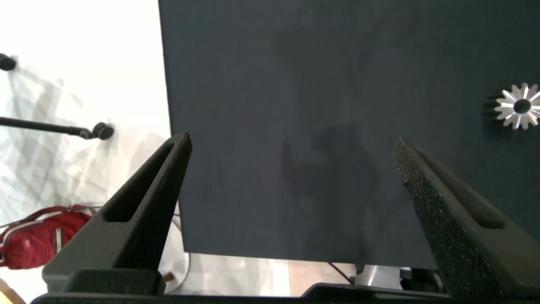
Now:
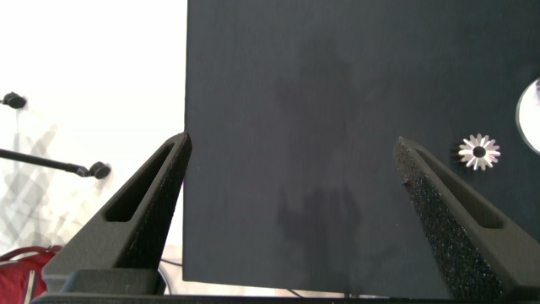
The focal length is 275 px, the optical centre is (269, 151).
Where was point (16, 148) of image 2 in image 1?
[17, 112]
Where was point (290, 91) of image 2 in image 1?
[287, 39]
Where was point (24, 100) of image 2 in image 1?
[14, 61]
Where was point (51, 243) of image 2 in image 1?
[71, 203]
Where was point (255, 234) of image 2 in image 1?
[255, 205]
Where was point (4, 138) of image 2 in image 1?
[5, 102]
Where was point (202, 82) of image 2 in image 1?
[182, 34]
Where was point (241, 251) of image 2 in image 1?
[242, 222]
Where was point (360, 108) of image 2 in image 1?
[373, 56]
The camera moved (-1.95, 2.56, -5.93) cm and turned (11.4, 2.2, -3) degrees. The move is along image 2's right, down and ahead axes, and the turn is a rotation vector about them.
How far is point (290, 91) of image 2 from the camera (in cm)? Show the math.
Same point in image 1: (287, 39)
Lens distortion: small
With the camera's turn undone = (287, 39) rotated by (-11.4, -2.2, 3) degrees = (280, 100)
Parallax in x = 280 - 290 = -10 px
Pixels from centre = 280 - 269 = 11 px
Depth = (focal length * move right - pixels from centre * move ahead) / parallax = (275 * (-1.95) - 11 * (-5.93)) / (-10) = (-536.25 - (-65.23)) / (-10) = -471.02 / (-10) = 47.1 cm
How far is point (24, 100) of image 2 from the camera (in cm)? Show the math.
Same point in image 1: (14, 61)
Lens distortion: small
With the camera's turn undone = (14, 61) rotated by (-11.4, -2.2, 3) degrees = (11, 103)
Parallax in x = 11 - 24 = -13 px
Pixels from centre = 11 - 269 = -258 px
Depth = (focal length * move right - pixels from centre * move ahead) / parallax = (275 * (-1.95) - (-258) * (-5.93)) / (-13) = (-536.25 - 1529.94) / (-13) = -2066.19 / (-13) = 158.9 cm
